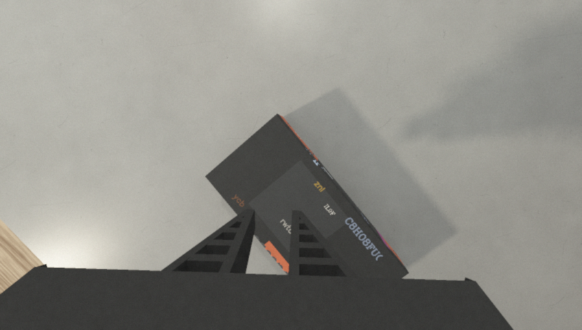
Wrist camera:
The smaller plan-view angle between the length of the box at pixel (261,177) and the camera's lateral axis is 50°.
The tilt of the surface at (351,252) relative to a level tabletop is 0°.
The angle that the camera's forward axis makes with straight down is 8°.
